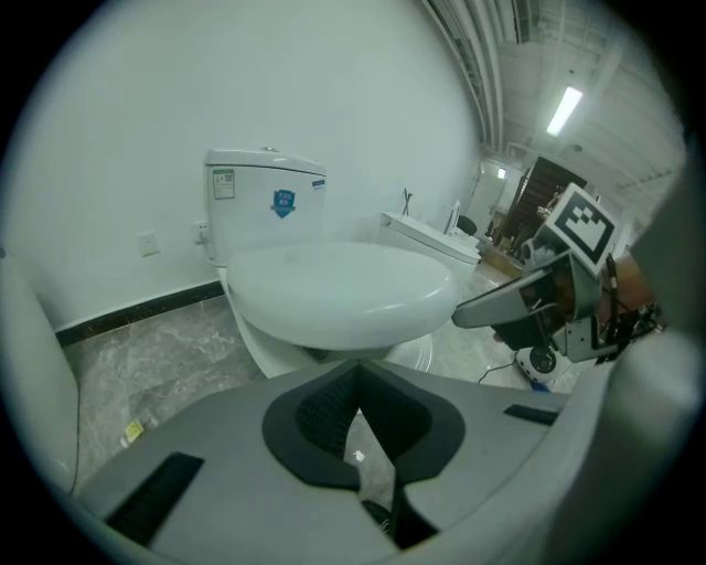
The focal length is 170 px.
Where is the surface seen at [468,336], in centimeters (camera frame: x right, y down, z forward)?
(77.0, 37.4, 97.3)

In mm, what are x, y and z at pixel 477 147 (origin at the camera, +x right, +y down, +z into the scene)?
(2583, -2818, 2470)

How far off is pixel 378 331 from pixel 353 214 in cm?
119.4

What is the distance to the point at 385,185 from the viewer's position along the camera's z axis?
1269 mm

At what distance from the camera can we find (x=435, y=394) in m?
0.061

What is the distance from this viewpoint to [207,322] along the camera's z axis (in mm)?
600

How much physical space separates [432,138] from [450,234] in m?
1.106

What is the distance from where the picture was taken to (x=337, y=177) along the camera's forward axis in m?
0.925

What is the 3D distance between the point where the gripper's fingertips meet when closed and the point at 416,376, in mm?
41

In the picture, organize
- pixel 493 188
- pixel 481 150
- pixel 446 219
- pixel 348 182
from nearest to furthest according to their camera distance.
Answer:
1. pixel 348 182
2. pixel 446 219
3. pixel 481 150
4. pixel 493 188

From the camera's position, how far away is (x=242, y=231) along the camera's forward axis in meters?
0.354

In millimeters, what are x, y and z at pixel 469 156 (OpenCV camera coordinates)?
(2189, -2380, 2363)

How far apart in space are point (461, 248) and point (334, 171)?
880 mm

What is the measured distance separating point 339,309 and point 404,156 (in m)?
1.630

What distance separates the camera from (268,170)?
32.6 centimetres

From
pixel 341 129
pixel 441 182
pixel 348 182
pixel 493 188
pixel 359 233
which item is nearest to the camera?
pixel 341 129

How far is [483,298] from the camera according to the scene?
129 millimetres

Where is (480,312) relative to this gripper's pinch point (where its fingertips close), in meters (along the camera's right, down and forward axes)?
(0.106, -0.024, 0.019)

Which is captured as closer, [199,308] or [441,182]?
[199,308]

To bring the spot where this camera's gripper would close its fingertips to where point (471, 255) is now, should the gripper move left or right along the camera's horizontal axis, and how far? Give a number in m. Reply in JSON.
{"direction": "right", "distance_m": 0.647}

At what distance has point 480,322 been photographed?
0.421 feet

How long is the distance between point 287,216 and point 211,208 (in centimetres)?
19.3

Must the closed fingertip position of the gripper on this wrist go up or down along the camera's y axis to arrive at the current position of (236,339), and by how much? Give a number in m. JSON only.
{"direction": "down", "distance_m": 0.192}

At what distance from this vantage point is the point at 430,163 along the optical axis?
158.4 centimetres

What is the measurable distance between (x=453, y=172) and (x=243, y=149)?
3.015 metres

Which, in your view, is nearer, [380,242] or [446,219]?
[380,242]

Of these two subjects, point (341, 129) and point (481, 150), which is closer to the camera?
point (341, 129)
